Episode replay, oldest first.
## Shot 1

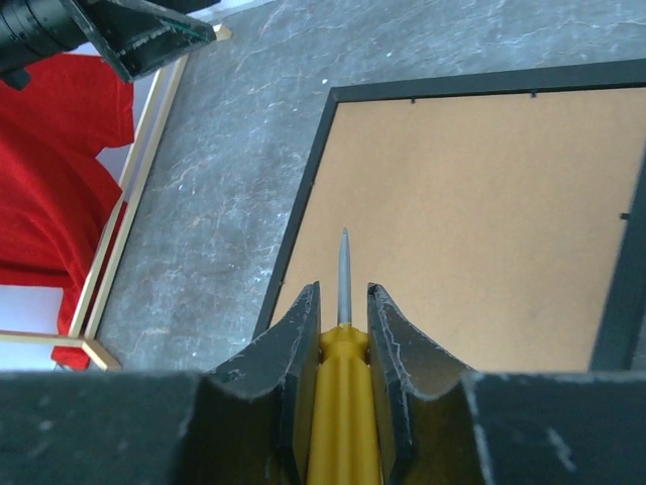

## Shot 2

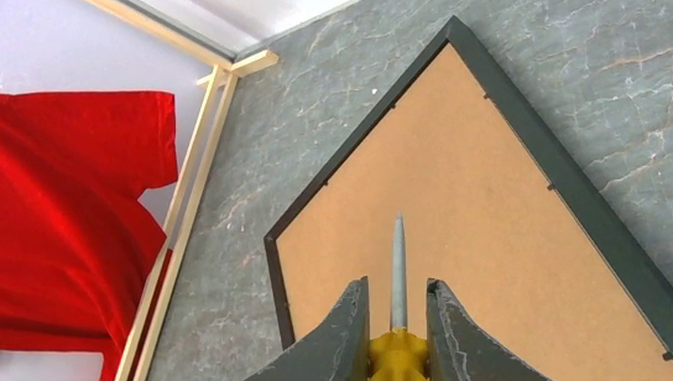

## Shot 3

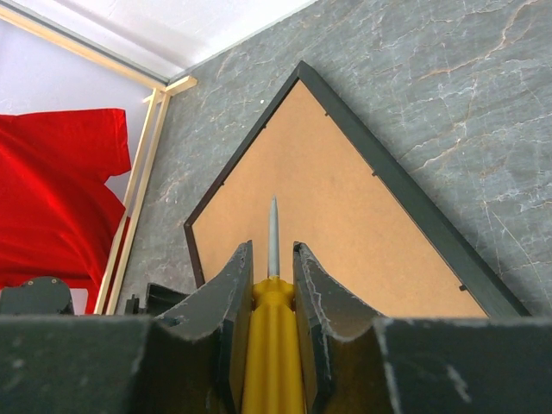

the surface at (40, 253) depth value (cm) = 81.9
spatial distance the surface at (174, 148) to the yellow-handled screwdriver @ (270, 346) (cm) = 79.6
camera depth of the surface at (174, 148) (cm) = 84.1
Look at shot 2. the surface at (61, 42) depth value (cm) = 93.6
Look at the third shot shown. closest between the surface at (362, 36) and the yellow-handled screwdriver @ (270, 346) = yellow-handled screwdriver @ (270, 346)
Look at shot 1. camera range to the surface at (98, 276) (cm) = 81.5
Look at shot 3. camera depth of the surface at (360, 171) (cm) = 39.6
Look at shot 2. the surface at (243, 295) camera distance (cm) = 71.5
